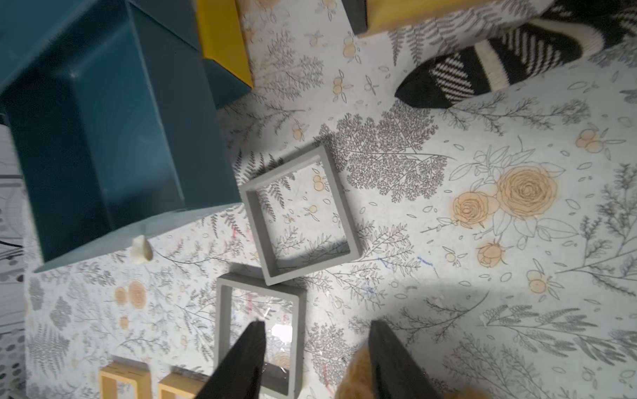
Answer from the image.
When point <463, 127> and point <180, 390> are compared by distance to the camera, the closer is point <463, 127>.
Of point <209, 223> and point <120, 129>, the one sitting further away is point <209, 223>.
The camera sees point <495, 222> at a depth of 20.1 centimetres.
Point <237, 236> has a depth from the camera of 29.4 centimetres.
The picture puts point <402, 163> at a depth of 22.5 centimetres.
